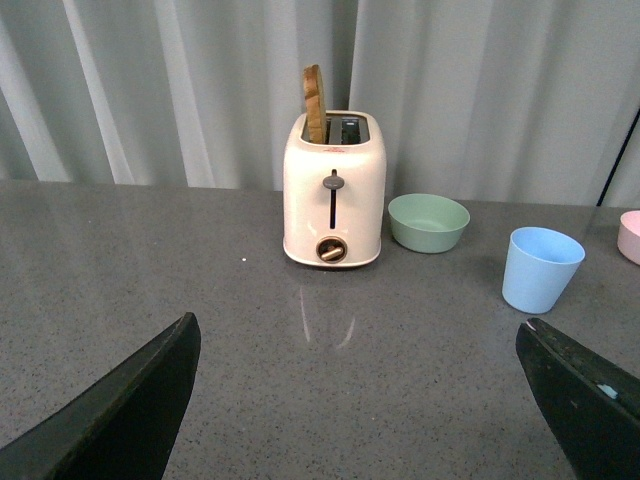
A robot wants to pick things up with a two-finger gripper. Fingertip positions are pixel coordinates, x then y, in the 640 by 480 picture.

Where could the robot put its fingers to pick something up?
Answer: [[500, 253], [582, 278]]

